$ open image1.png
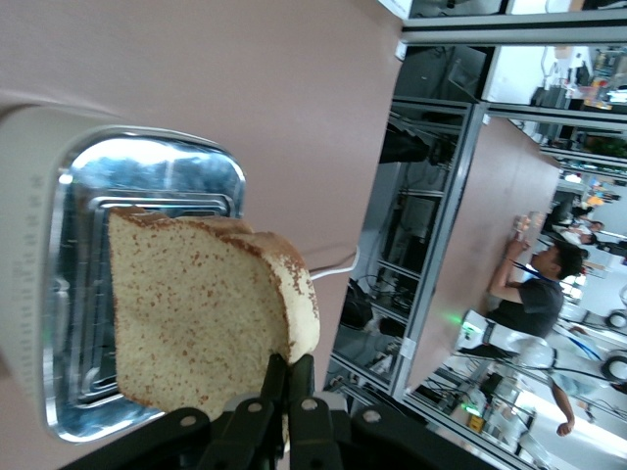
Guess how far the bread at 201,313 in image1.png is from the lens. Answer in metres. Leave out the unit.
0.18
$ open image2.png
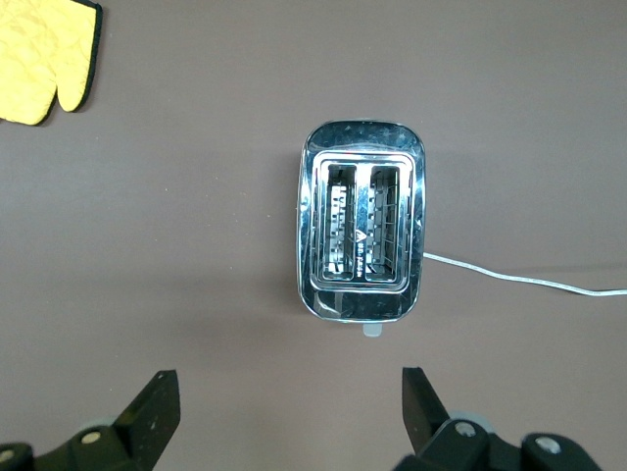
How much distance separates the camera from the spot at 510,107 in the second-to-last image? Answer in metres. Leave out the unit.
1.29
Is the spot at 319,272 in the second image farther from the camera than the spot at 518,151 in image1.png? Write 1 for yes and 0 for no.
0
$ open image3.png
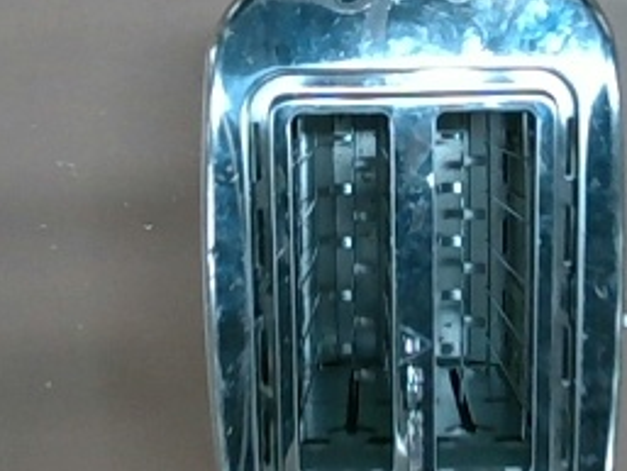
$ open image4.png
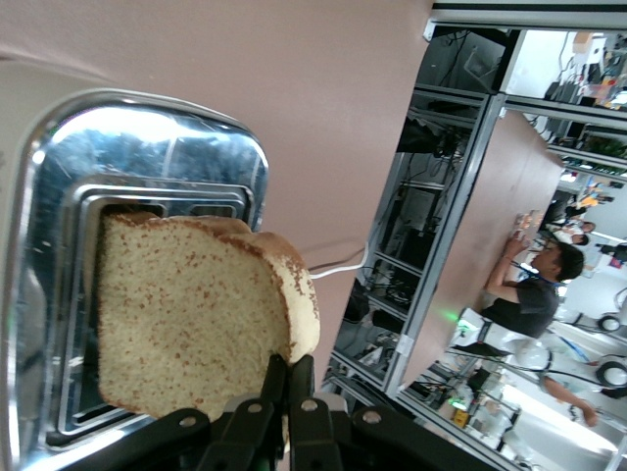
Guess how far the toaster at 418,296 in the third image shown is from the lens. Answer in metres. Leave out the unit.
0.34
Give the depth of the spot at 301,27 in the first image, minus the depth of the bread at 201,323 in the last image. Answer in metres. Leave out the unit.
0.39
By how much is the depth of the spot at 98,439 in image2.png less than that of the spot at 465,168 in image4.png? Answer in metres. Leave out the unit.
1.17
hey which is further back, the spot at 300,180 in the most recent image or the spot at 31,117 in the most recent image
spot at 300,180 in the most recent image
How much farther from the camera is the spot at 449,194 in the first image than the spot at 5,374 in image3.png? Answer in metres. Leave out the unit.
0.81
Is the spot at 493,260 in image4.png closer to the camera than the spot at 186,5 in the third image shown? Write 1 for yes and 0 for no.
0
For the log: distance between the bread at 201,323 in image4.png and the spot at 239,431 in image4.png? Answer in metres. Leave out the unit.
0.08
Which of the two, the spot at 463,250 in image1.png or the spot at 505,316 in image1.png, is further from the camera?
spot at 505,316 in image1.png
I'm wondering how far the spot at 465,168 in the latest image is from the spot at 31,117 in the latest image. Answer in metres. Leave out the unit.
1.29
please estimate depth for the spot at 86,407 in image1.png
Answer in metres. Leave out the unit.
0.28
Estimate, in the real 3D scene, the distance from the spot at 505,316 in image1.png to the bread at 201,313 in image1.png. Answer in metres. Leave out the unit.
2.41
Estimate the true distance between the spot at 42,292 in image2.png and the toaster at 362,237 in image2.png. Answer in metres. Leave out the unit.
0.58
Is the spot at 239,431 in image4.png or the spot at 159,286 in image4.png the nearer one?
spot at 239,431 in image4.png
